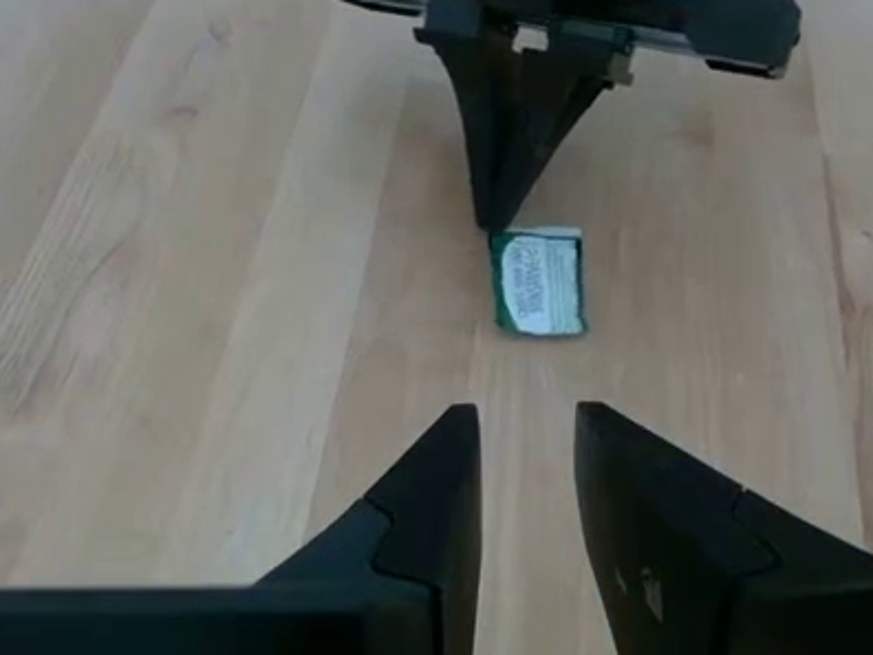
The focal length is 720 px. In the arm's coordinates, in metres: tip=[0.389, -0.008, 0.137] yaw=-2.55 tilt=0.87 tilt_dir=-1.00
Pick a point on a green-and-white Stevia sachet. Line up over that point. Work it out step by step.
Green-and-white Stevia sachet: pixel (534, 252)
Spot straight below the gripper: (480, 575)
Offset right in the picture ~ 0.023 m
Offset up in the picture ~ 0.119 m
Picture right, in the arm's axes = (cos(yaw), sin(yaw)) = (cos(-2.55), sin(-2.55)) = (-0.830, -0.558)
Picture up, in the arm's axes = (-sin(yaw), cos(yaw)) = (0.558, -0.830)
Move = offset right * picture right + offset up * picture up = 0.023 * (-0.830, -0.558) + 0.119 * (0.558, -0.830) = (0.047, -0.112) m
Target = tip + move = (0.389, -0.008) + (0.047, -0.112) = (0.436, -0.120) m
Distance to move = sqrt(0.047**2 + (-0.112)**2) = 0.121 m
Already lined up (within 0.02 m)? 0.121 >= 0.02, so no
